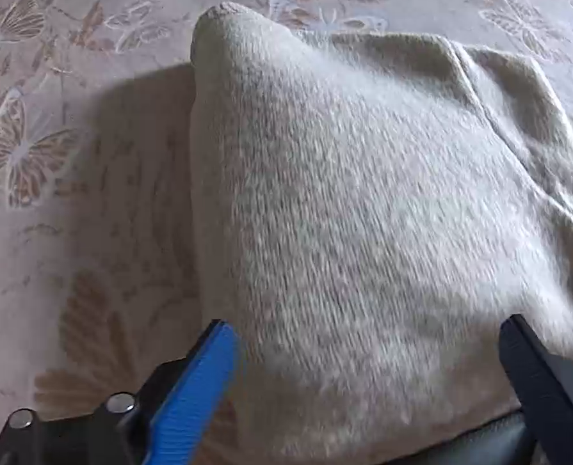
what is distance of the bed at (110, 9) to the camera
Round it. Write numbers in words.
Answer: Thirty centimetres
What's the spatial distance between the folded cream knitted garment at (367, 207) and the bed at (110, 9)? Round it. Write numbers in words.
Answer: Thirty-one centimetres
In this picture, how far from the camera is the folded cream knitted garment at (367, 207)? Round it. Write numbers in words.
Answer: Eighteen centimetres
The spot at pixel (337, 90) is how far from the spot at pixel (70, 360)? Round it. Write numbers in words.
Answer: Twenty-one centimetres
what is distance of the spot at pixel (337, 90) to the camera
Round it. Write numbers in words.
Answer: Twenty-one centimetres
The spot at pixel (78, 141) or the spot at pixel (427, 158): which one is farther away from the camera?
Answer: The spot at pixel (78, 141)
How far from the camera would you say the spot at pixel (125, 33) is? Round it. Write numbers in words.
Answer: Twenty-nine centimetres
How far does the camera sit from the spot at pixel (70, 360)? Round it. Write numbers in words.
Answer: Nineteen centimetres
